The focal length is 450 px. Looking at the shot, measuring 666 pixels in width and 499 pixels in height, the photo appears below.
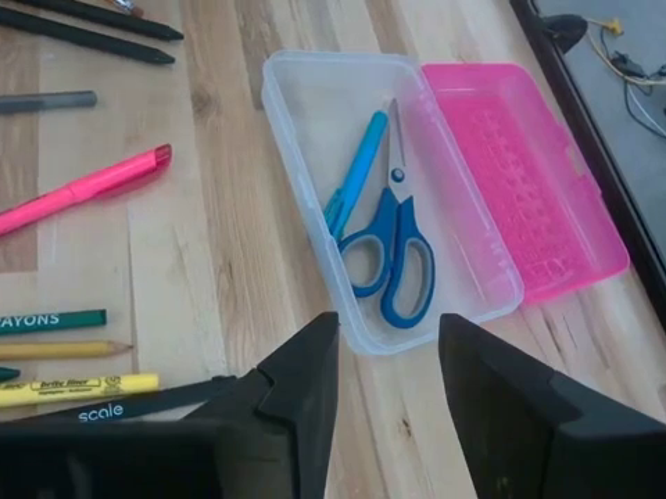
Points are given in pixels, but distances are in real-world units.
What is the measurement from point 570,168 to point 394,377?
0.265m

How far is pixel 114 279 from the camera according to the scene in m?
0.244

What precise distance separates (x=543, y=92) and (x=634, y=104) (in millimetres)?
2521

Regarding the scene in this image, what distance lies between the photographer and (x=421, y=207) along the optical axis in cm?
34.6

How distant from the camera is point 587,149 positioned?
0.468 metres

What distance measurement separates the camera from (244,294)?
0.880 ft

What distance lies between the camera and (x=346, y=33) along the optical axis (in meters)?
0.402

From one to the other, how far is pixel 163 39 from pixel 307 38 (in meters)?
0.119

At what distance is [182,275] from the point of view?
10.19 inches

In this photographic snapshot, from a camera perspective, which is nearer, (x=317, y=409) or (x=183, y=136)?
(x=317, y=409)

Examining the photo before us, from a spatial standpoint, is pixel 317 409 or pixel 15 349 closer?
pixel 317 409

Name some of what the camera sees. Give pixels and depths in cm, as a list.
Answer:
- blue pen (357, 169): 32.0 cm
- box (318, 153): 33.0 cm

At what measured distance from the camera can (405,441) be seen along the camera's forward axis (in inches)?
10.57

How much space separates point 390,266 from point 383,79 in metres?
0.160

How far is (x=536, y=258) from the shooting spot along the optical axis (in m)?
0.371

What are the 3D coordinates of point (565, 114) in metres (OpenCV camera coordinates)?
(0.258, -0.150, 0.488)

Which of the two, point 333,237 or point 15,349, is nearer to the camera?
point 15,349

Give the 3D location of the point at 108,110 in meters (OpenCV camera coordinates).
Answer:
(-0.139, -0.087, 0.283)
